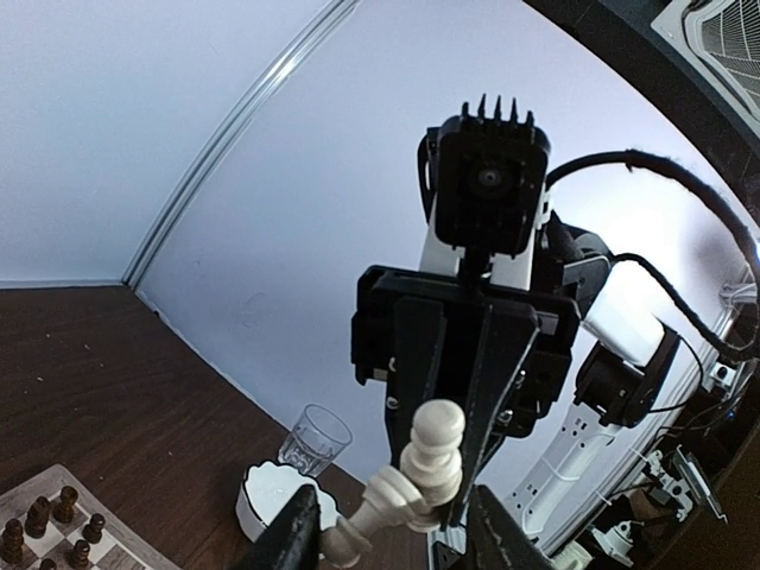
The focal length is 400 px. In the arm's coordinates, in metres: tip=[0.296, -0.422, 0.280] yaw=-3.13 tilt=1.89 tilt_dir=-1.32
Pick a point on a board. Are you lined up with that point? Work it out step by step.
Board: at (122, 551)
Where the gripper would land, going straight down: (395, 503)
Error right in the picture: about -0.085 m
Error up in the picture: about 0.118 m (measured parallel to the ground, though from here the point appears below the landing spot)
Picture right, in the arm's axes = (cos(yaw), sin(yaw)) = (cos(-3.13), sin(-3.13)) = (-1.000, -0.012)
Picture up, in the arm's axes = (-sin(yaw), cos(yaw)) = (0.012, -1.000)
Move = error right * picture right + error up * picture up = -0.085 * (-1.000, -0.012) + 0.118 * (0.012, -1.000) = (0.086, -0.117) m
Goal = tip + move = (0.296, -0.422) + (0.086, -0.117) = (0.382, -0.539) m
Length of the move = sqrt(0.086^2 + (-0.117)^2) = 0.145 m
Lined up (within 0.02 m)? 0.145 >= 0.02, so no
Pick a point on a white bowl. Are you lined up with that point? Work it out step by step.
White bowl: at (270, 483)
Where the gripper would land, going straight down: (395, 503)
Error right in the picture: about -0.016 m
Error up in the picture: about 0.326 m
Picture right, in the arm's axes = (cos(yaw), sin(yaw)) = (cos(-3.13), sin(-3.13)) = (-1.000, -0.012)
Picture up, in the arm's axes = (-sin(yaw), cos(yaw)) = (0.012, -1.000)
Move = error right * picture right + error up * picture up = -0.016 * (-1.000, -0.012) + 0.326 * (0.012, -1.000) = (0.020, -0.326) m
Goal = tip + move = (0.296, -0.422) + (0.020, -0.326) = (0.316, -0.748) m
Length of the move = sqrt(0.020^2 + (-0.326)^2) = 0.327 m
Lined up (within 0.02 m)? 0.327 >= 0.02, so no
